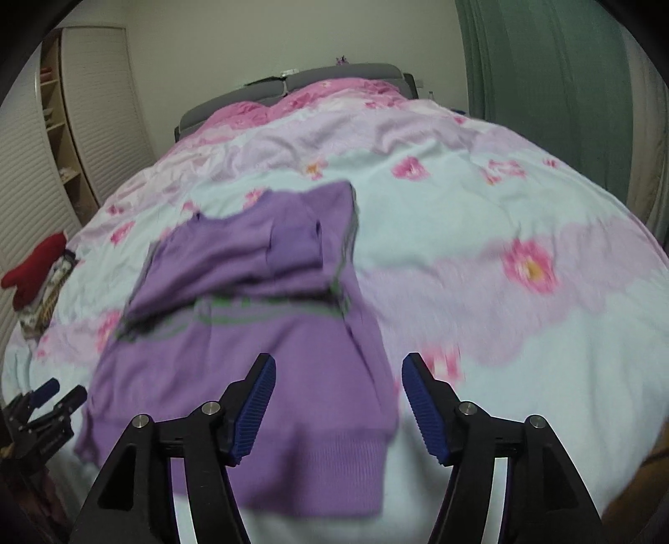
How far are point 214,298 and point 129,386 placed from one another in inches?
5.32

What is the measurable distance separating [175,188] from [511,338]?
714 mm

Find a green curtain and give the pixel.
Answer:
(551, 92)

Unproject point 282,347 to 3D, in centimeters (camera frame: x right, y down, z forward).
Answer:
(-4.7, 5.1, 21.2)

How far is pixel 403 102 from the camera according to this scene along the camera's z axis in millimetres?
755

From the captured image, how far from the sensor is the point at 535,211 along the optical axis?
267mm

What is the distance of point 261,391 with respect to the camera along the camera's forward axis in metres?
0.093

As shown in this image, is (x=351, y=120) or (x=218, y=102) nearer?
(x=351, y=120)

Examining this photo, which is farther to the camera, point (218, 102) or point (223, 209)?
point (218, 102)

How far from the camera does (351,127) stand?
0.413 meters

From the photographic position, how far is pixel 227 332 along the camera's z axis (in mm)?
231

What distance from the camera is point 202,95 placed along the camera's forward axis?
1.516 metres

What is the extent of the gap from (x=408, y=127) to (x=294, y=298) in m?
0.400

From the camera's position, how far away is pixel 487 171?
0.359 m

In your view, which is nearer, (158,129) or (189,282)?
(189,282)

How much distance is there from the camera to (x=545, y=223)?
253 millimetres

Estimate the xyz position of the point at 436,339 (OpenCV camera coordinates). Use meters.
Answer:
(0.078, 0.041, 0.192)

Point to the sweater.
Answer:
(250,356)

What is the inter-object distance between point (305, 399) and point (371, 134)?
435 millimetres
